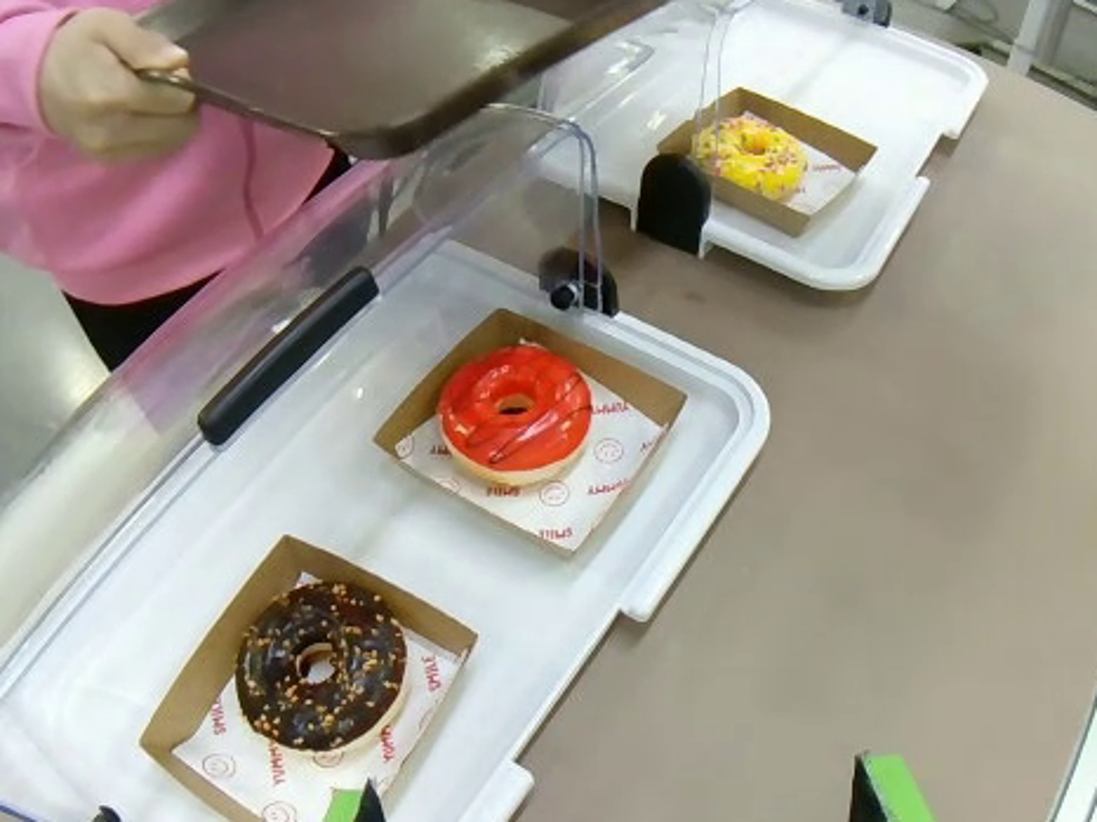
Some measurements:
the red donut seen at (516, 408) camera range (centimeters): 50.3
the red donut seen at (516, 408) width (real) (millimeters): 88
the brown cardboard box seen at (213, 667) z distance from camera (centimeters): 41.9
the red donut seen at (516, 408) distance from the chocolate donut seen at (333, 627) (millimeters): 171
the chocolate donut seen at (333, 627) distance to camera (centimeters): 41.9
